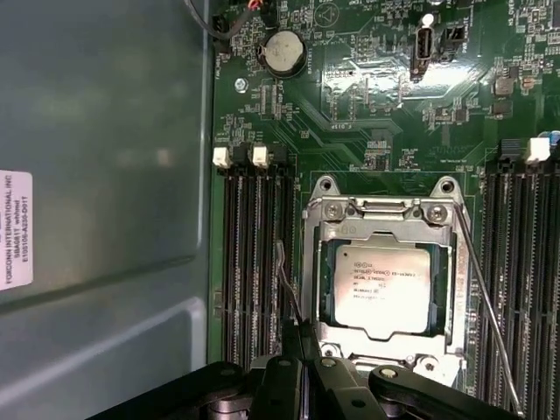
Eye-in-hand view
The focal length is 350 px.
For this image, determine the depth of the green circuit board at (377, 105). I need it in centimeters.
Roughly 16.6 cm from the viewpoint.
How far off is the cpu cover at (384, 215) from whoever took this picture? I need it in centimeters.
16.0 cm from the camera.
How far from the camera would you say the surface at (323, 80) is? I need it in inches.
Close to 6.8 in.
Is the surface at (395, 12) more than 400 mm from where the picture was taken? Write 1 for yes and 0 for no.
0
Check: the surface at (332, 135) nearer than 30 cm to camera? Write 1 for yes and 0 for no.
1
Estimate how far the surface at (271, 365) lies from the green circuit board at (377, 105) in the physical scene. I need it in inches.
4.9 in or so.
